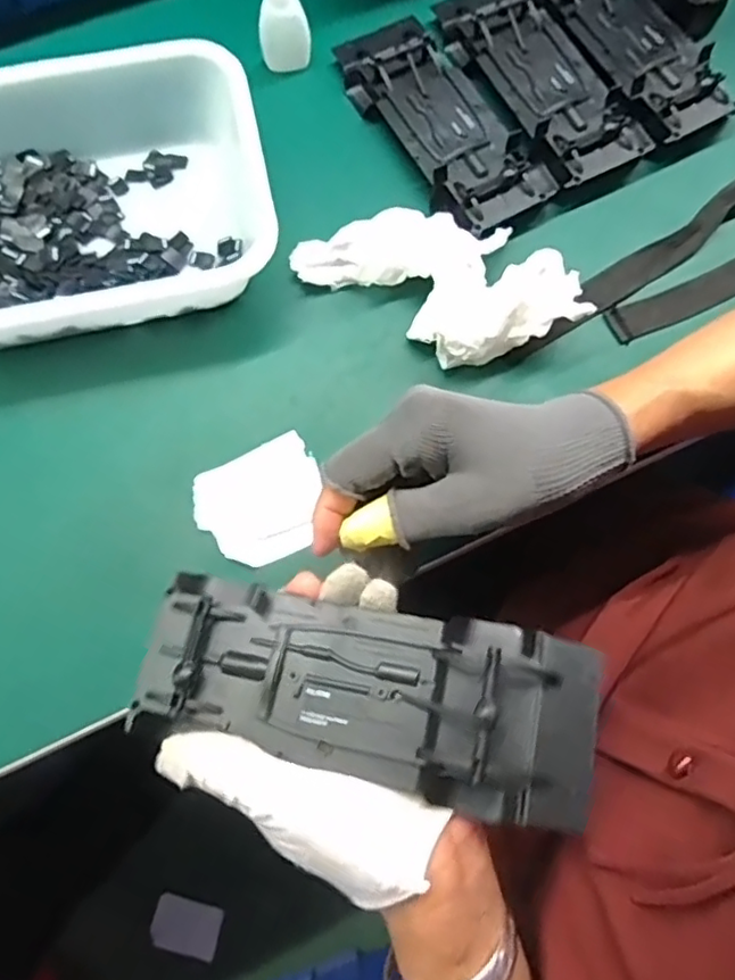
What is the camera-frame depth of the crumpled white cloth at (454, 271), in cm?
44.9
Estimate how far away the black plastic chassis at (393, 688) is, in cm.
29.2
